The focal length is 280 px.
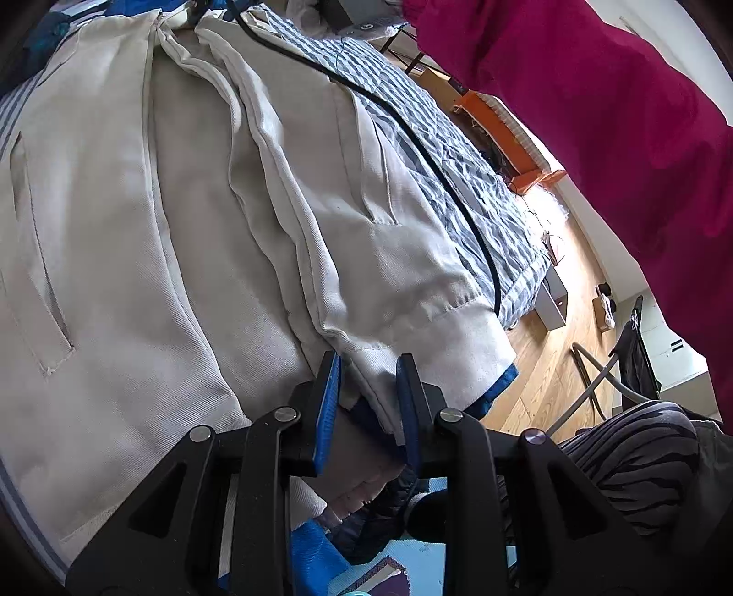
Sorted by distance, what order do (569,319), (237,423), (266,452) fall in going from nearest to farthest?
(266,452) → (237,423) → (569,319)

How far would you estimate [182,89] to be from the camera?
142mm

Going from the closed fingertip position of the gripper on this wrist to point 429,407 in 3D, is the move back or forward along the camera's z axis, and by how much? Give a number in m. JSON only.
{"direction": "back", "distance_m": 0.045}

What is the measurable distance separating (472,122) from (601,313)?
1607mm

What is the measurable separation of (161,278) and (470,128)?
1.913 meters

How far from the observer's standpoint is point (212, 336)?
0.110 m

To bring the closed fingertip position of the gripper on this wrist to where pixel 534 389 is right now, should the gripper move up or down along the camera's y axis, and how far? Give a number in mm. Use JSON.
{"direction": "down", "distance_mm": 297}

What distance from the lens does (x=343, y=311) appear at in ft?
0.447

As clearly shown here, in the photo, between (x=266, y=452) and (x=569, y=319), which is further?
(x=569, y=319)

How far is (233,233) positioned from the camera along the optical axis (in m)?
0.136

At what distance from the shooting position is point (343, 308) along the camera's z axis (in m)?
0.137

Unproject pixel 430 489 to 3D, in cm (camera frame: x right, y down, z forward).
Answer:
(10.8, 33.9, 39.2)

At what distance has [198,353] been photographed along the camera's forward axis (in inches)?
3.87

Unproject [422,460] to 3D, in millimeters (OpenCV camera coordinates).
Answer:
(15, 45, 66)

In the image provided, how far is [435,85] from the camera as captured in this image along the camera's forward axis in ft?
5.059

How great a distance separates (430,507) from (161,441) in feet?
1.296

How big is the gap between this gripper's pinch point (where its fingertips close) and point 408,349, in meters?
0.022

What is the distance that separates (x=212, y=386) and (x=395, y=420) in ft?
0.261

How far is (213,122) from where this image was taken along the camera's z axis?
0.150 meters

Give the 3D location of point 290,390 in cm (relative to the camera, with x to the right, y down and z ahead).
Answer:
(-3.5, 4.4, 11.9)

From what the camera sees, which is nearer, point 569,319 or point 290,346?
point 290,346

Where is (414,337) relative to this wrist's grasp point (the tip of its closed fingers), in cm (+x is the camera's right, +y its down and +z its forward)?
(2.3, -1.2, 0.8)

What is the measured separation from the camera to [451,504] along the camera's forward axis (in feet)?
0.161

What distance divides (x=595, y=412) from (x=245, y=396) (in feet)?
5.825

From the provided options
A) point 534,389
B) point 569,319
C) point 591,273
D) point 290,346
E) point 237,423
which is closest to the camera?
point 237,423

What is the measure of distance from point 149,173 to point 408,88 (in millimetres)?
436

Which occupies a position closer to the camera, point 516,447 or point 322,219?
point 516,447
